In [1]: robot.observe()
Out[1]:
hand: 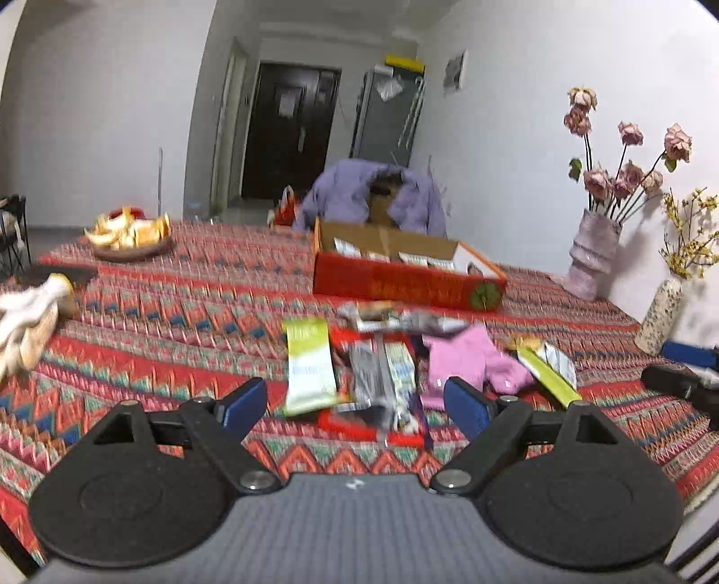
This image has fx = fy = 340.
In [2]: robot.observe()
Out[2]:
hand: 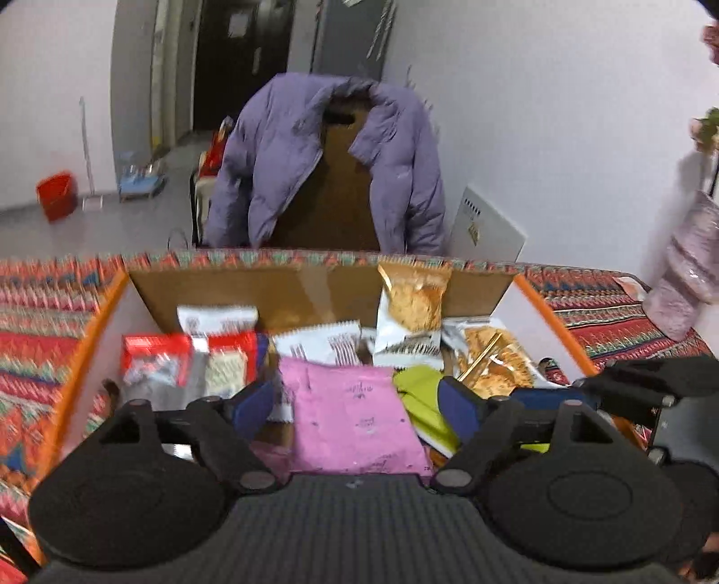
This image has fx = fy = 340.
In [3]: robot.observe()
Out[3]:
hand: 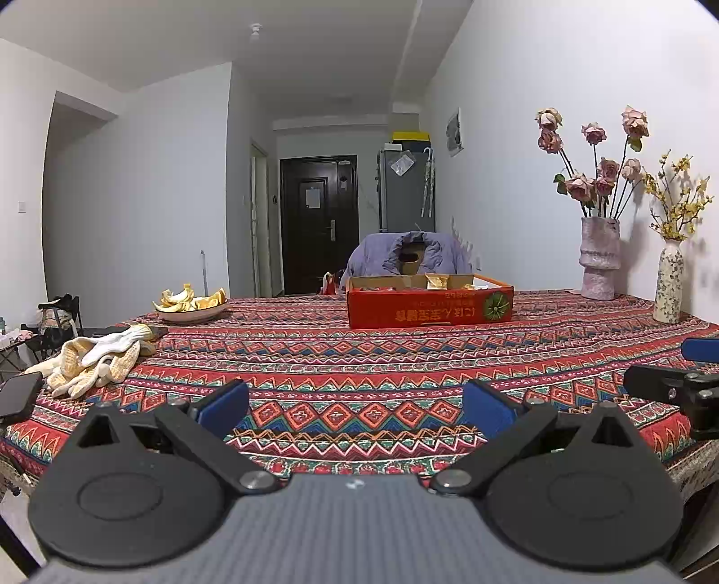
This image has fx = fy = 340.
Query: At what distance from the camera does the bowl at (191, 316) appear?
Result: 655mm
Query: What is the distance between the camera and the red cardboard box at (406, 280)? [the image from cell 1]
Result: 510mm
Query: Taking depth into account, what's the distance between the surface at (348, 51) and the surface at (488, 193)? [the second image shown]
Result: 1838mm
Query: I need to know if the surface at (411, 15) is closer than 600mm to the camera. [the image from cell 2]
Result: no
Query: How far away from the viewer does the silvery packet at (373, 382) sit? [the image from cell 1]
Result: 297mm
